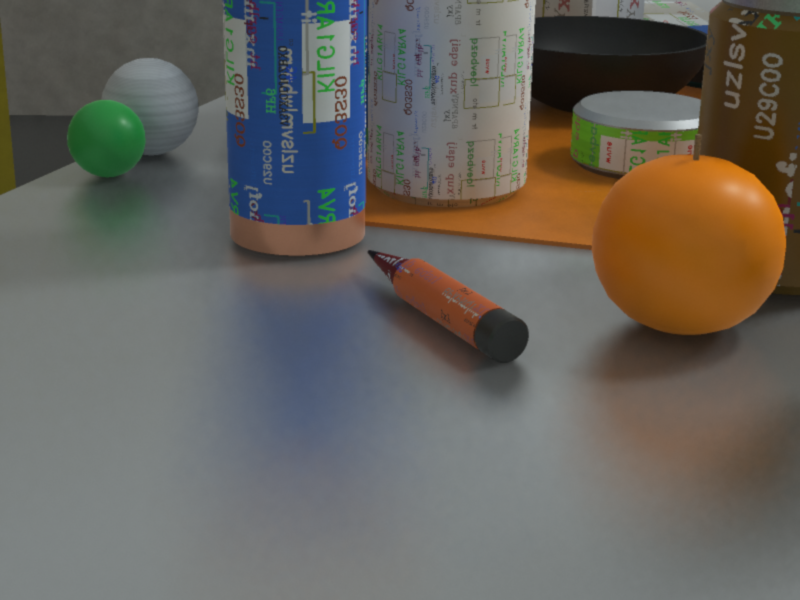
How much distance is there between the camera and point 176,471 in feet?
1.422

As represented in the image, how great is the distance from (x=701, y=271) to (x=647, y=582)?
0.544ft

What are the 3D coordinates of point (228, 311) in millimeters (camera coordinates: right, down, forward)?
(-73, 5, 564)

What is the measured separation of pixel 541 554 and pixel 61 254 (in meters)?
0.326

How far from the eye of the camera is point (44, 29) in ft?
13.068

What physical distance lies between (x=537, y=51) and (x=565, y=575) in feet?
1.760

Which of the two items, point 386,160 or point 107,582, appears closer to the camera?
point 107,582

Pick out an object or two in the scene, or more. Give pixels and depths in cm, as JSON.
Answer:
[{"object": "marker", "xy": [455, 306], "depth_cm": 53.2}, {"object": "ball", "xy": [156, 101], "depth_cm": 76.1}]

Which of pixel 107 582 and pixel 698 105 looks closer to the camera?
pixel 107 582

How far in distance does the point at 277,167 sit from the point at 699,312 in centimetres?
20.6

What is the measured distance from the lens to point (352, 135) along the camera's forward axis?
0.619 meters

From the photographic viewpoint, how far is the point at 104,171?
2.413ft

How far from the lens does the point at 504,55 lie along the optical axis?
67.3 cm

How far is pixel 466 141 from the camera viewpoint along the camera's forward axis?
0.681 meters

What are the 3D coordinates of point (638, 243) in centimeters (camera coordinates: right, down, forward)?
(9.2, -2.2, 51.6)

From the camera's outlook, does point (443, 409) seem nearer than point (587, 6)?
Yes

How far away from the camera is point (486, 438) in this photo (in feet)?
1.505

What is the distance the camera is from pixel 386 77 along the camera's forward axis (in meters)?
0.684
